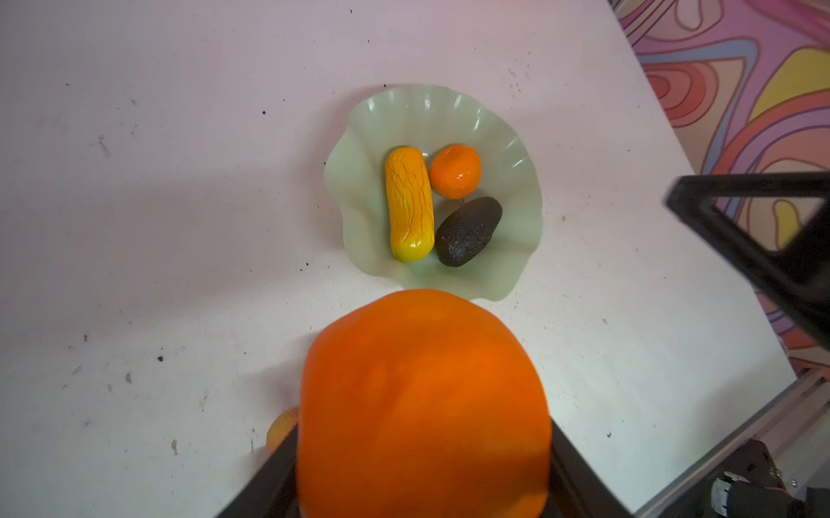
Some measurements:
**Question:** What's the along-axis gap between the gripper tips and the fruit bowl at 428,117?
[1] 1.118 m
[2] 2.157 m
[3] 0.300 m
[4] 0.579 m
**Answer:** 3

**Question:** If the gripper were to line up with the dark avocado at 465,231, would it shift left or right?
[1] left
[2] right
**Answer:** 2

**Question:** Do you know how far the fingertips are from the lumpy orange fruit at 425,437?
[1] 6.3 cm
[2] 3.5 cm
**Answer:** 2

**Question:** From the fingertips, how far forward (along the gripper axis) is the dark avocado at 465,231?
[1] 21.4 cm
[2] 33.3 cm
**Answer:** 1

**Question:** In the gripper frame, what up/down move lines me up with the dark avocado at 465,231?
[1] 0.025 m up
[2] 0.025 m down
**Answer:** 2

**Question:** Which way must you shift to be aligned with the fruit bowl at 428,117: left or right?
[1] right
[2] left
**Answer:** 1

